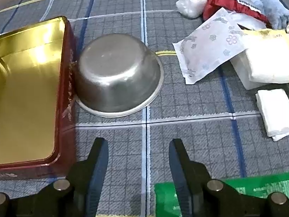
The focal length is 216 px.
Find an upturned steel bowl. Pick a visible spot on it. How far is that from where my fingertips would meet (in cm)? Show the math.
Where the fingertips would meet: pixel (137, 141), depth ≈ 13.1 cm
Upturned steel bowl: pixel (119, 73), depth ≈ 24.8 cm
Forward = object depth - fingertip depth = 24.8 - 13.1 = 11.7 cm
Right of the fingertips ≈ -2.1 cm
Down from the fingertips ≈ -4.8 cm
Straight-line distance = √(forward² + right² + down²) = √(11.7² + (-2.1)² + (-4.8)²) = 12.8 cm
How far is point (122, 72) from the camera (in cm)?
24.8
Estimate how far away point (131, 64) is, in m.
0.253
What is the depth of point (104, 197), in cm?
20.0
